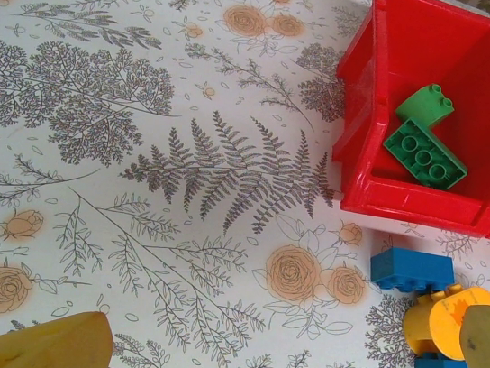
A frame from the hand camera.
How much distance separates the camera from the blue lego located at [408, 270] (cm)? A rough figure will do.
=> about 24 cm
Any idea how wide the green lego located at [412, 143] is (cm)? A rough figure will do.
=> about 3 cm
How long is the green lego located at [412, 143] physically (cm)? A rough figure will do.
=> about 6 cm
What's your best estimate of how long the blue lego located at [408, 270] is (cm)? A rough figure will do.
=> about 6 cm
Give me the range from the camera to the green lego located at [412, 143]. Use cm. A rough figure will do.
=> about 29 cm
